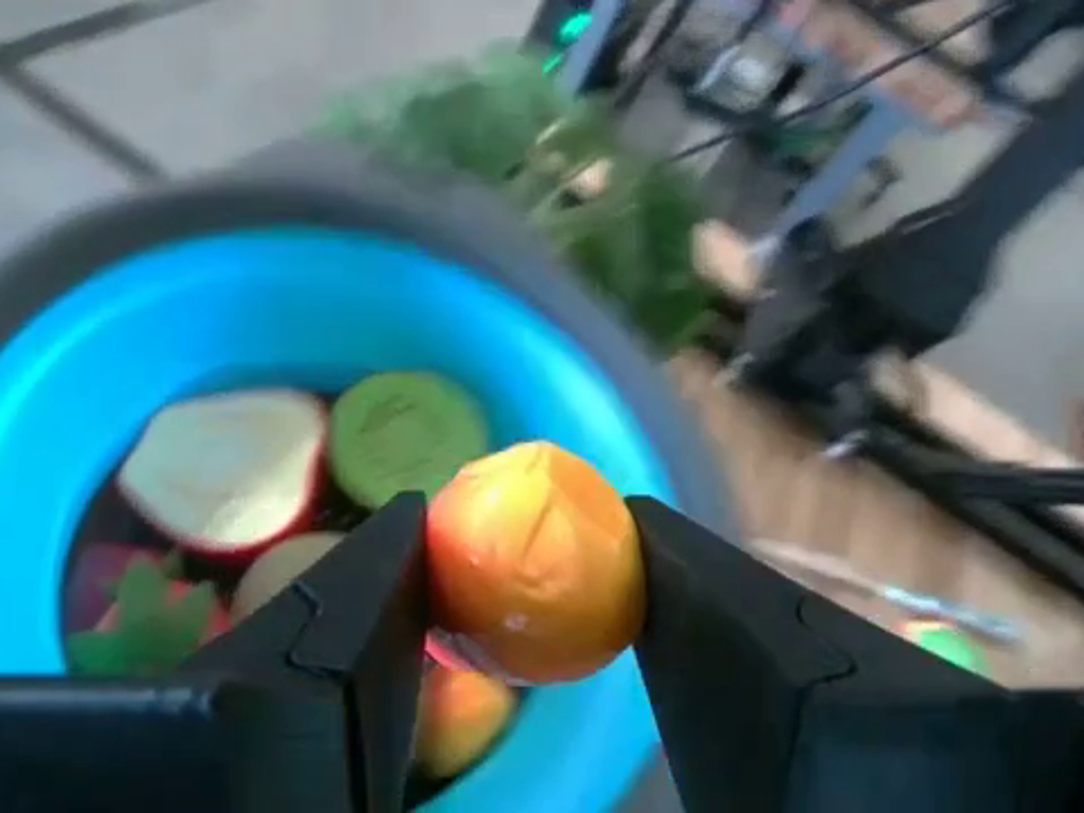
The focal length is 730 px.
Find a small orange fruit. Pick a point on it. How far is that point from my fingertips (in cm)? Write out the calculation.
Where the fingertips would meet: at (523, 540), depth ~ 11.0 cm
Small orange fruit: at (536, 561), depth ~ 8.8 cm
Forward = object depth - fingertip depth = 8.8 - 11.0 = -2.2 cm
Right of the fingertips ~ 0.0 cm
Down from the fingertips ~ -0.1 cm
Distance = sqrt(forward**2 + right**2 + down**2) = sqrt((-2.2)**2 + 0.0**2 + (-0.1)**2) = 2.2 cm
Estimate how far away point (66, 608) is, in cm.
17.5
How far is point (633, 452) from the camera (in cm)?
22.2
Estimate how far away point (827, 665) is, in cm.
6.1
